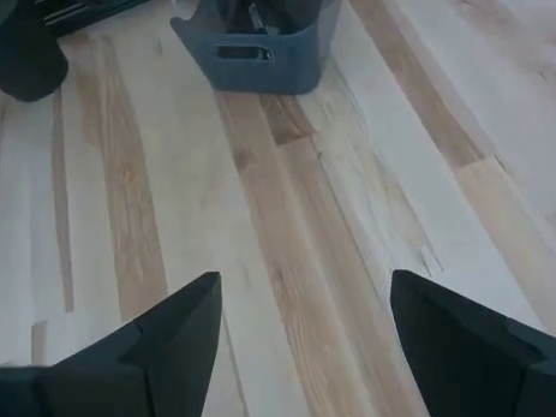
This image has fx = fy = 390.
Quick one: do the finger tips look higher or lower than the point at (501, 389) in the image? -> higher
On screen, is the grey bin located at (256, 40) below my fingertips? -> no
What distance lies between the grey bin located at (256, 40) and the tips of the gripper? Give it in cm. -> 29.0
